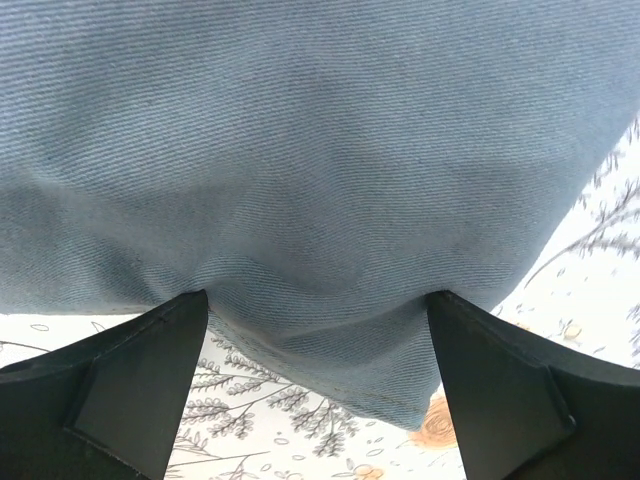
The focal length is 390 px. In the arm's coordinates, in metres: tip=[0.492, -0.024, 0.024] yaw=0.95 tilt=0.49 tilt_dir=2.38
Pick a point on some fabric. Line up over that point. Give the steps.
Fabric: at (323, 164)
Going straight down, the gripper lands at: (316, 294)
Error right in the picture ≈ 0.002 m
Error up in the picture ≈ 0.053 m
Picture right, in the arm's axes = (cos(yaw), sin(yaw)) = (cos(0.95), sin(0.95)) = (0.582, 0.813)
Picture up, in the arm's axes = (-sin(yaw), cos(yaw)) = (-0.813, 0.582)
Move = error right * picture right + error up * picture up = 0.002 * (0.582, 0.813) + 0.053 * (-0.813, 0.582) = (-0.042, 0.032) m
New position = tip + move = (0.492, -0.024) + (-0.042, 0.032) = (0.450, 0.008) m
Length of the move = sqrt((-0.042)^2 + 0.032^2) = 0.053 m
Lined up already (within 0.02 m)? 0.053 >= 0.02, so no
